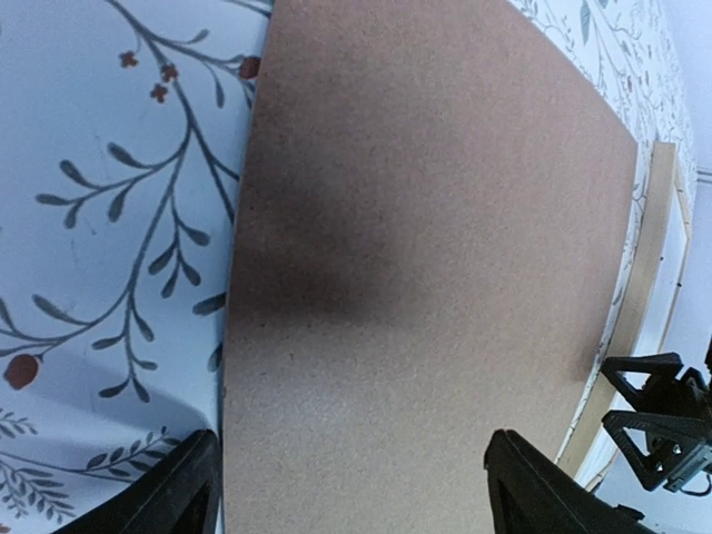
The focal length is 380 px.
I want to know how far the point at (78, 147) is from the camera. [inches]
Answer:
2.5 inches
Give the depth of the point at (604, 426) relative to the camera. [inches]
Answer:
8.7 inches
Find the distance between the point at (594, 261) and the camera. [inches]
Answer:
8.7 inches
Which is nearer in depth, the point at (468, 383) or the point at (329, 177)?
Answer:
The point at (329, 177)
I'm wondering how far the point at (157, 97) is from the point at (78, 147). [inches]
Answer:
0.8 inches
